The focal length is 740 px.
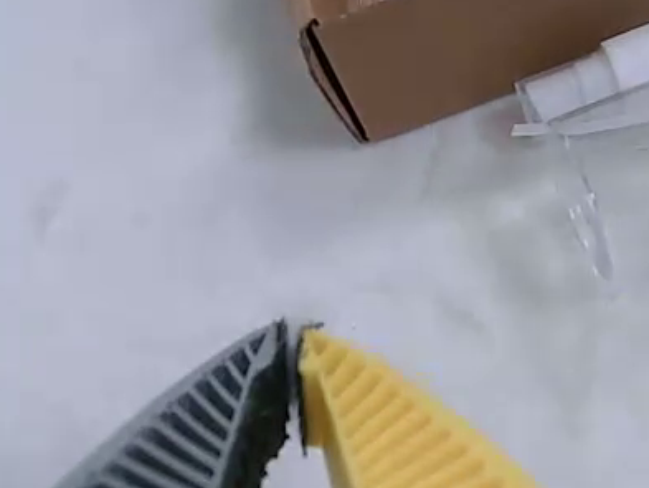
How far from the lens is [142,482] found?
9.7 centimetres

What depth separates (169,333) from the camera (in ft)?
0.870

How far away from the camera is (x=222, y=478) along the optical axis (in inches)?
3.83

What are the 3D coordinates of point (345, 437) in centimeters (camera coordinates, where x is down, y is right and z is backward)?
(2.8, 0.3, -10.9)

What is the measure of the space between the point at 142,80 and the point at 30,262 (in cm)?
9.4

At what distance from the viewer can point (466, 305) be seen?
23.1cm

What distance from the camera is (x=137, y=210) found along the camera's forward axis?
297 mm

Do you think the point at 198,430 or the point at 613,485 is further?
the point at 613,485

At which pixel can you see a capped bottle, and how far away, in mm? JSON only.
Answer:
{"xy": [634, 73], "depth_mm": 227}

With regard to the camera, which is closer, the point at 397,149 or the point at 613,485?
the point at 613,485

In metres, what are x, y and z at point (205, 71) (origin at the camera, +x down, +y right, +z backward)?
(-0.074, -0.052, -0.321)

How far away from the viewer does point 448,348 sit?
22.6 cm

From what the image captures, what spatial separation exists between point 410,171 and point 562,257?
62 mm

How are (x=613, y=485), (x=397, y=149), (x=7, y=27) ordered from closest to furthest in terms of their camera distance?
(x=613, y=485) → (x=397, y=149) → (x=7, y=27)

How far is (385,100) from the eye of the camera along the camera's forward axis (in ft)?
0.829

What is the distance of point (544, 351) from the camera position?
0.712ft

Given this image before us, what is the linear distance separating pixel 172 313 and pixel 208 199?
0.154 ft

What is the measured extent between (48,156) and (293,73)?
11.5cm
